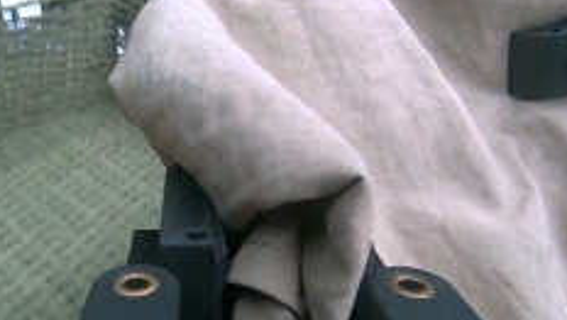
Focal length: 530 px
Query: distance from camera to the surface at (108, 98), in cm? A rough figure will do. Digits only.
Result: 50
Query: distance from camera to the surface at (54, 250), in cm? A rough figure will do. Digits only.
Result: 35
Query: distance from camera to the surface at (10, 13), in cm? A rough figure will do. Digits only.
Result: 37
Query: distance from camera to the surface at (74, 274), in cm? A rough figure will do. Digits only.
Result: 34
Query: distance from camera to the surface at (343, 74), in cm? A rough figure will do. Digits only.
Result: 15
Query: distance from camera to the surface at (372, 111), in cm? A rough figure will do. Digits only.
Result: 16
